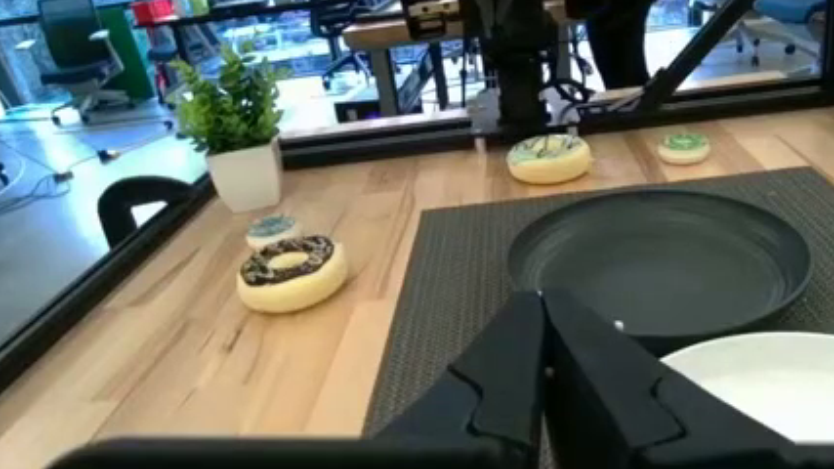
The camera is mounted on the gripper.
Camera's-eye view: which sideways move, right or left, would risk hitting the white donut near (280, 290)?
=> Left.
Suppose a sheet of paper hides the photo's left half. Would most of the white donut near (280, 290) be hidden?
=> Yes.
